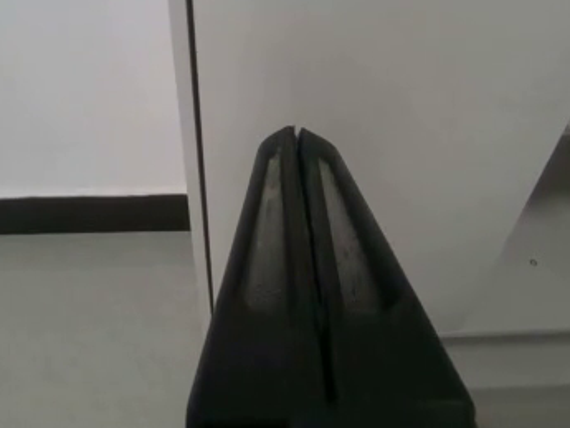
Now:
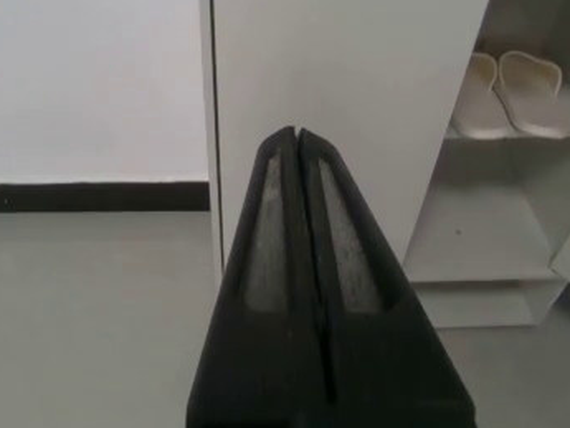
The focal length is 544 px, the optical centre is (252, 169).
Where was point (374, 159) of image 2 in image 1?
[444, 170]
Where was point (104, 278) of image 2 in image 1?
[57, 325]
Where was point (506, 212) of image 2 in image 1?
out of view
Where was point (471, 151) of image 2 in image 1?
hidden
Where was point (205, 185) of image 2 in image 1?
[184, 199]
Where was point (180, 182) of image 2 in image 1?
[156, 195]
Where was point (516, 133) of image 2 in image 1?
out of view
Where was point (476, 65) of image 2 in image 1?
out of view
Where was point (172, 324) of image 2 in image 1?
[145, 390]
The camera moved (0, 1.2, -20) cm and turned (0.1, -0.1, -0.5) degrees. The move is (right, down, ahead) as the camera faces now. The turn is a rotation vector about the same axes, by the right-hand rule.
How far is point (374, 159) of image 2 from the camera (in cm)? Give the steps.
Match in image 1: (444, 170)
Lens distortion: small
Without the rotation = (444, 170) rotated by (-0.1, 0.1, 0.5) degrees = (445, 173)
Shift in x = 445 - 374 = 71 px
Pixels from centre = 445 - 252 = 193 px
Depth = (focal length × move right - pixels from centre × move ahead) / shift = (544 × 0 - 193 × (-20)) / 71 = (0 - (-3860)) / 71 = 3860 / 71 = 54.4 cm
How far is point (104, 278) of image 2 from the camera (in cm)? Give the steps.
Match in image 1: (57, 325)
Lens distortion: small
Without the rotation = (57, 325) rotated by (-0.1, 0.1, 0.5) degrees = (57, 324)
Shift in x = 57 - 104 = -47 px
Pixels from centre = 57 - 252 = -195 px
Depth = (focal length × move right - pixels from centre × move ahead) / shift = (544 × 0 - (-195) × (-20)) / (-47) = (0 - 3900) / (-47) = -3900 / (-47) = 83.0 cm
